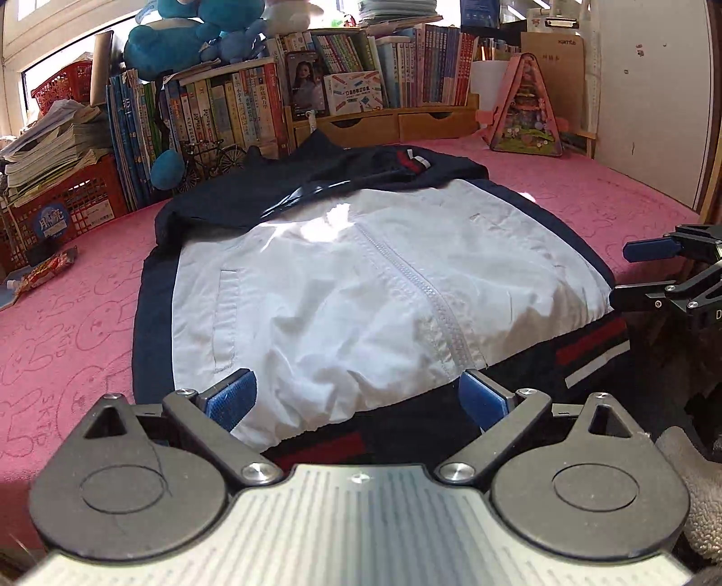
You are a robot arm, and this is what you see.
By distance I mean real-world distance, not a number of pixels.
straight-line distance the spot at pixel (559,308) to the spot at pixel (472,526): 19 centimeters
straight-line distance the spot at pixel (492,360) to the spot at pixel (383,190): 31 centimeters
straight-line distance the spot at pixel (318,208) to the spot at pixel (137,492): 36 centimeters
